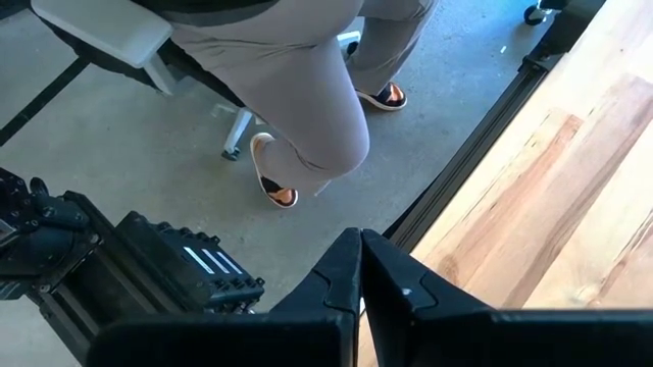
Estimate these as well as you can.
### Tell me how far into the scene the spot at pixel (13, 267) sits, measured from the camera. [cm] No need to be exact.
About 24 cm

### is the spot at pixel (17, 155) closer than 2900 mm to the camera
Yes

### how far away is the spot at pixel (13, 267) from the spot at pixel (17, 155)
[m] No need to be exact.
About 1.56 m

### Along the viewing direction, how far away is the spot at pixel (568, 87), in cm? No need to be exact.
About 31 cm

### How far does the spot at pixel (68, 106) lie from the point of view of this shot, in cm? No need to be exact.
About 139 cm

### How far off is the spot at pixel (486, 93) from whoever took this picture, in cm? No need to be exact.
About 121 cm

